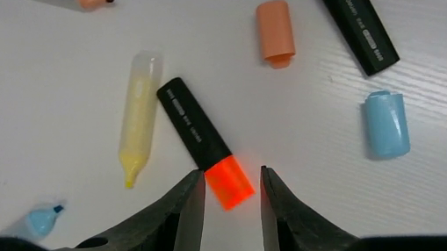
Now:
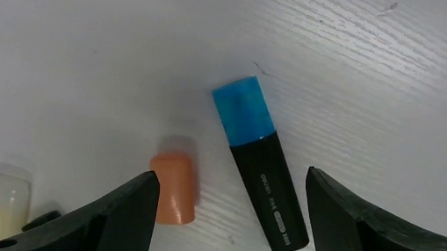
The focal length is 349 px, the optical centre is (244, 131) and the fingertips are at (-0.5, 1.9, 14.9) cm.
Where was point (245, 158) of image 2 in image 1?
out of view
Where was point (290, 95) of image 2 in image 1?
out of view
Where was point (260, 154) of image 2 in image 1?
out of view
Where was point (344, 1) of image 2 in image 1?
out of view
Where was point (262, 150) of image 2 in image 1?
out of view
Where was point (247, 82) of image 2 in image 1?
out of view
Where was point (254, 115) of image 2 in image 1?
out of view
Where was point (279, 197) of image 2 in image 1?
[365, 18]
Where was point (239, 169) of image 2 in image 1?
[326, 5]
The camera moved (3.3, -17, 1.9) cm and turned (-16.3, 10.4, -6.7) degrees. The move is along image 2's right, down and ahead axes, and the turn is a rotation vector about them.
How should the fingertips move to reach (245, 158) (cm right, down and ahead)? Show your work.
In image 1: out of view, so can't triangulate
Depth by eye ≈ 18.9 cm
Right of the camera = (x - centre x) * depth / focal length = (245 - 244) * 18.9 / 349 = 0.1 cm
Down from the camera = (y - centre y) * depth / focal length = (158 - 131) * 18.9 / 349 = 1.5 cm
Offset = (right, down, depth) - fingertips = (0.1, 1.5, 18.9) - (-0.5, 1.9, 14.9) = (0.6, -0.4, 4.0) cm
Between the fingers? no
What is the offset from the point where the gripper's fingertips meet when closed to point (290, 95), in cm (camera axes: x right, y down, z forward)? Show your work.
In image 1: out of view, so can't triangulate
Depth by eye ≈ 19.4 cm
Right of the camera = (x - centre x) * depth / focal length = (290 - 244) * 19.4 / 349 = 2.6 cm
Down from the camera = (y - centre y) * depth / focal length = (95 - 131) * 19.4 / 349 = -2.0 cm
Offset = (right, down, depth) - fingertips = (2.6, -2.0, 19.4) - (-0.5, 1.9, 14.9) = (3.1, -3.9, 4.5) cm
Between the fingers? no
